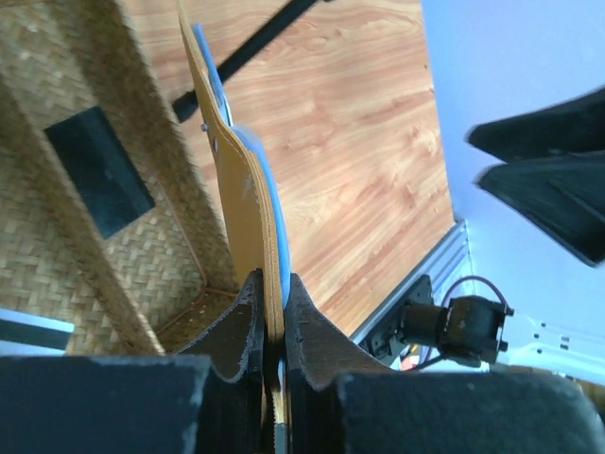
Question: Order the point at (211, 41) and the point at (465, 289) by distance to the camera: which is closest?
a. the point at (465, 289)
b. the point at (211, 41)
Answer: b. the point at (211, 41)

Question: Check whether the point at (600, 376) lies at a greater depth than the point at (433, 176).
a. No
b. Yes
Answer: a. No

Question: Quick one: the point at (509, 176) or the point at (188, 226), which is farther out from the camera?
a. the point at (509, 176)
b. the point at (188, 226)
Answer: b. the point at (188, 226)

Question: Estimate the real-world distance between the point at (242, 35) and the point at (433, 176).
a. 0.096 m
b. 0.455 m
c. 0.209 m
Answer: b. 0.455 m

